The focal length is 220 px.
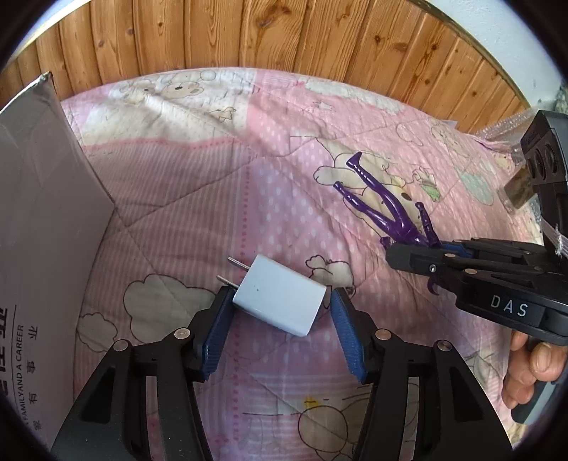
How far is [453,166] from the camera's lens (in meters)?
0.244

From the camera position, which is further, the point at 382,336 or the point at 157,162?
the point at 157,162

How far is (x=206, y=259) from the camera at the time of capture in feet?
0.421

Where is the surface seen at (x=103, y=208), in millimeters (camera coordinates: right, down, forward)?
(-127, -19, 118)

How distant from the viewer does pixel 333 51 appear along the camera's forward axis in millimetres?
254

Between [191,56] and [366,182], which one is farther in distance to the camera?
[191,56]

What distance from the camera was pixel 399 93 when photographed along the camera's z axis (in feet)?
1.014

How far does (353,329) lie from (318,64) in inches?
14.83

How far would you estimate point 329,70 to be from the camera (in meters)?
0.285

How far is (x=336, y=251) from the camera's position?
0.474 ft

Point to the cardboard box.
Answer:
(38, 227)

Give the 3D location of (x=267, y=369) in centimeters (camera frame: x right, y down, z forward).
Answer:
(-0.8, 7.3, 10.4)

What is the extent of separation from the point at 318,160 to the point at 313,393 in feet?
0.585

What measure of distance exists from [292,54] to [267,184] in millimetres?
270

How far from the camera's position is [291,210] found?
15.4 cm

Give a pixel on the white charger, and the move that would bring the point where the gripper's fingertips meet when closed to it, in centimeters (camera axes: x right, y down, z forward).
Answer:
(280, 301), offset (0.0, -0.2, -2.6)

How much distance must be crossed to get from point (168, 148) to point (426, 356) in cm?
22.8

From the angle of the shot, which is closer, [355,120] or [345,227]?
[345,227]

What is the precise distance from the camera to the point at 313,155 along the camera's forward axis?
18.7cm
